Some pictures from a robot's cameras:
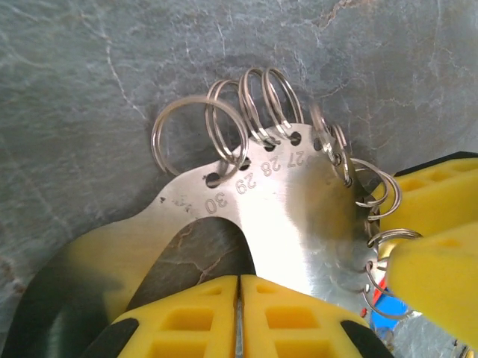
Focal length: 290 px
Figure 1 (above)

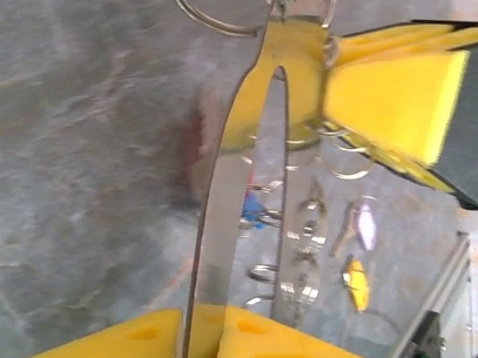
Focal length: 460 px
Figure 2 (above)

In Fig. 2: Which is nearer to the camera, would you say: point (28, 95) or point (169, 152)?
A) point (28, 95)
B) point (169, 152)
A
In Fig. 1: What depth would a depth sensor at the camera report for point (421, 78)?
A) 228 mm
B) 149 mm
B
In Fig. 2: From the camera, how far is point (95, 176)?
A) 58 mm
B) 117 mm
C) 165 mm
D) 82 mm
C
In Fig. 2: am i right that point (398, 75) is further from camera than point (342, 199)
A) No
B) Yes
A
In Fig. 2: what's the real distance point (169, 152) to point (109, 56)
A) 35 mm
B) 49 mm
B
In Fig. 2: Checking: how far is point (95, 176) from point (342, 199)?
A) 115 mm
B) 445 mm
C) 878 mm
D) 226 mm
D
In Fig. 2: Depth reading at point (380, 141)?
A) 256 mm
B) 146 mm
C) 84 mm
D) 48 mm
B
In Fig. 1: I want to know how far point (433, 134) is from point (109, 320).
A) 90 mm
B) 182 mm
B
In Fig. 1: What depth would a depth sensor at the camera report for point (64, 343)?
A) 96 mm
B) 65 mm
B
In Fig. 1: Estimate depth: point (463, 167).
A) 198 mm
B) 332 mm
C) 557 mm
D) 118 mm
D
